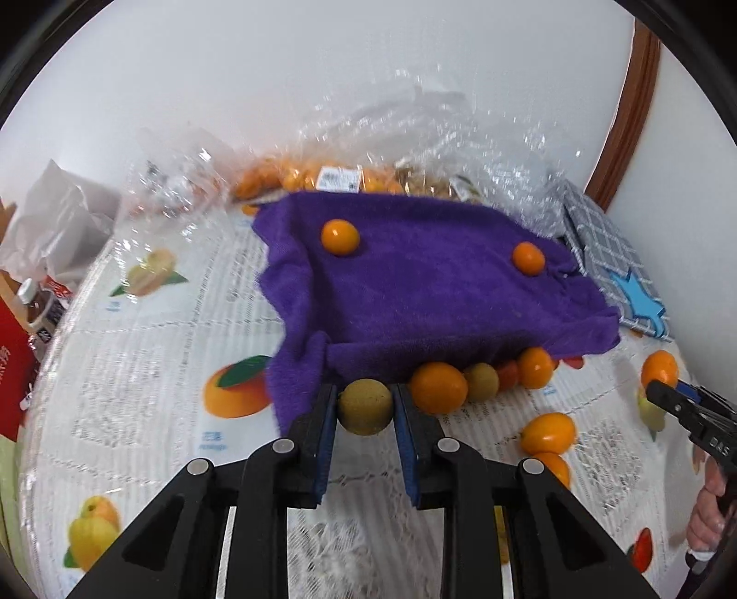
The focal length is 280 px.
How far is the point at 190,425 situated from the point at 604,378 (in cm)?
35.4

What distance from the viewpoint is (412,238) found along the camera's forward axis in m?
0.301

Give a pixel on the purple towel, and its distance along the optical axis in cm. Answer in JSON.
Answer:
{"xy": [429, 286], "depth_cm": 24.9}

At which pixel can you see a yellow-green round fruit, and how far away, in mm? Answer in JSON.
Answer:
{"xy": [365, 407], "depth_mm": 104}

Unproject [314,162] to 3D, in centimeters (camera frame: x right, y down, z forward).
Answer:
(-6.9, -21.7, 34.7)

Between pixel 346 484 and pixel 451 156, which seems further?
pixel 451 156

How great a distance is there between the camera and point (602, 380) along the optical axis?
204 millimetres

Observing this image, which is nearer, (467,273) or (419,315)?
(419,315)

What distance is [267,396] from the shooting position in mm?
162

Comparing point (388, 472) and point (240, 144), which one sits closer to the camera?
point (388, 472)

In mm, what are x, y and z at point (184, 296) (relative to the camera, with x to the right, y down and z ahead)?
(-153, -20, 205)

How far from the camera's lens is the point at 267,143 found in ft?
1.176

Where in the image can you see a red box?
(12, 369)

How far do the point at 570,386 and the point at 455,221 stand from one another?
0.764 ft

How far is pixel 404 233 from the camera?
12.01 inches

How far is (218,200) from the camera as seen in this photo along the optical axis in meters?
0.274

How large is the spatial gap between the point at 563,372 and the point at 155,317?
0.354m

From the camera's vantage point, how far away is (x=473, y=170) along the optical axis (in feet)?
1.116

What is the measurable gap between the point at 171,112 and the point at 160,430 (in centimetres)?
45.5

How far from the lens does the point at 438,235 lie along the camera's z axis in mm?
316
